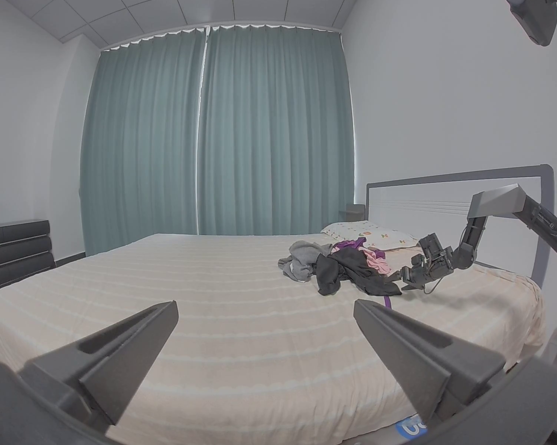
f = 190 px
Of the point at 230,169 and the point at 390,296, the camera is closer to the point at 390,296.
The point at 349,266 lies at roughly 0.73m from the camera.
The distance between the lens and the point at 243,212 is 1.96m.
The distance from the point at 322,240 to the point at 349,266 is 0.67m.
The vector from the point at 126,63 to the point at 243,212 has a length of 2.51m.
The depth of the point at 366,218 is 1.75m.
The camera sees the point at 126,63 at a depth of 1.53m.
